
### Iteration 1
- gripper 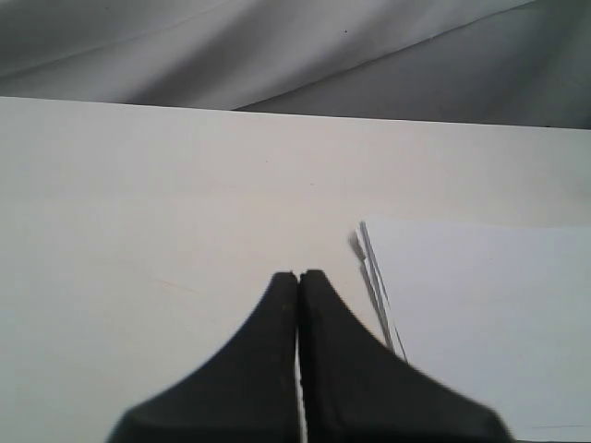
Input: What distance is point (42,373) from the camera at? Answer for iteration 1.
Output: About 29.4 cm.

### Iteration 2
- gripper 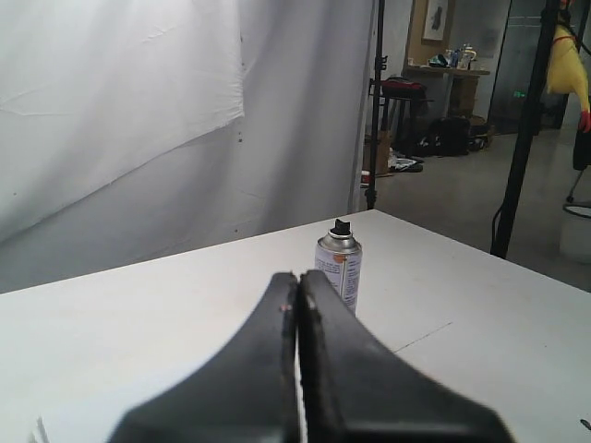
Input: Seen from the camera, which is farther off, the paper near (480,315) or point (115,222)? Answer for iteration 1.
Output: Point (115,222).
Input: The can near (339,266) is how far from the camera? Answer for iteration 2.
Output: About 56.7 cm.
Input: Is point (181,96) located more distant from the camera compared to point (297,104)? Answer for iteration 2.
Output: Nope.
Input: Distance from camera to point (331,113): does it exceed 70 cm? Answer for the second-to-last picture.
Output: Yep.
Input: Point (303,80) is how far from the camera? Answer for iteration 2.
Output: About 130.2 cm.
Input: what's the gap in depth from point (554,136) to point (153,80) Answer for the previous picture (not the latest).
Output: About 14.7 cm.
